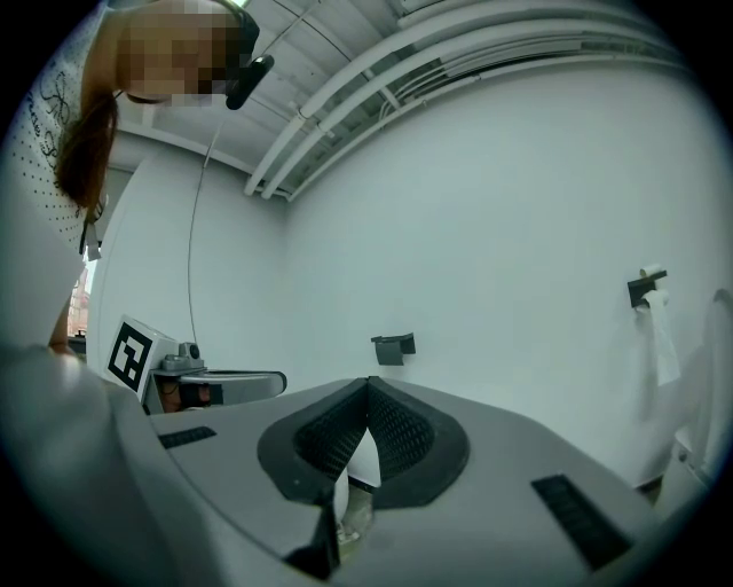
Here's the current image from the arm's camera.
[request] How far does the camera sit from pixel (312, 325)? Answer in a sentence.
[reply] The distance from the camera to pixel (312, 325) is 122.4 cm.
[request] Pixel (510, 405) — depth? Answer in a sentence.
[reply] From the viewpoint of this photo, pixel (510, 405) is 48.3 cm away.
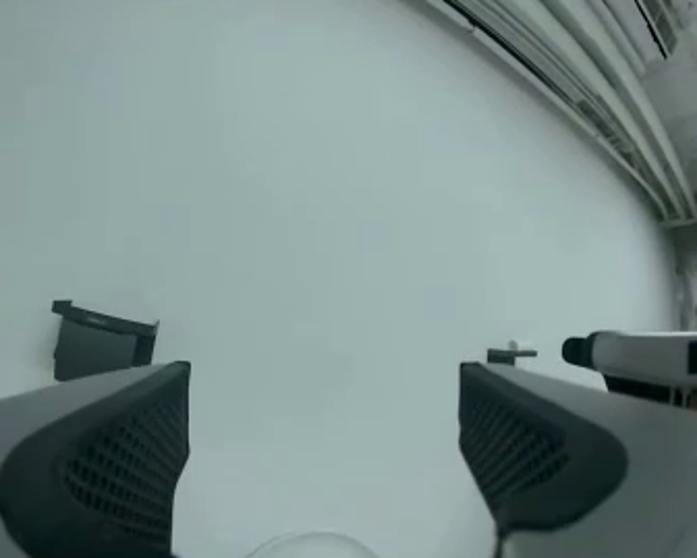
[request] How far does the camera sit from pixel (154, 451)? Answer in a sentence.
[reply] The distance from the camera to pixel (154, 451) is 6.9 cm.
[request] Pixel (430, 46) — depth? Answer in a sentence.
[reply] From the viewpoint of this photo, pixel (430, 46) is 104.6 cm away.
